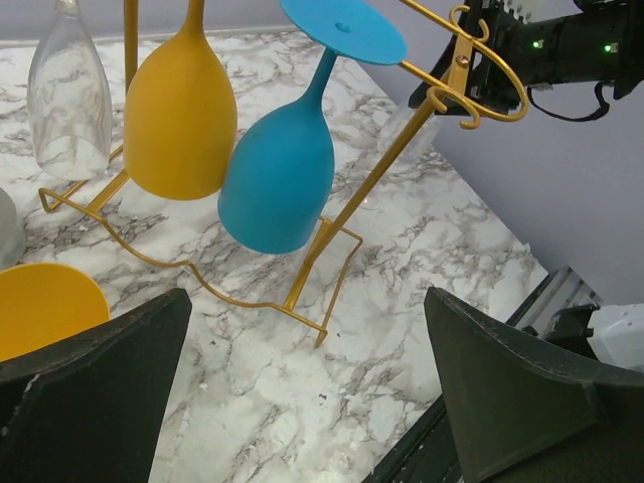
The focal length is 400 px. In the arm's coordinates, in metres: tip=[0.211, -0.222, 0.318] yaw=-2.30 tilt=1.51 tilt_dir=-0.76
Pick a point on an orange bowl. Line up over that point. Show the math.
Orange bowl: at (50, 302)
Going straight down, the gripper lands at: (196, 437)
Offset right in the image ~ -0.125 m
Offset up in the image ~ 0.052 m
Image right, in the arm's axes = (cos(yaw), sin(yaw)) = (cos(-2.30), sin(-2.30)) = (-0.666, -0.746)
Image up, in the arm's axes = (-sin(yaw), cos(yaw)) = (0.746, -0.666)
Move = offset right * image right + offset up * image up = -0.125 * (-0.666, -0.746) + 0.052 * (0.746, -0.666) = (0.122, 0.059) m
Goal = tip + move = (0.211, -0.222) + (0.122, 0.059) = (0.333, -0.163) m
Distance to move = sqrt(0.122**2 + 0.059**2) = 0.136 m
Lined up before the move (within 0.02 m)? 0.136 >= 0.02, so no
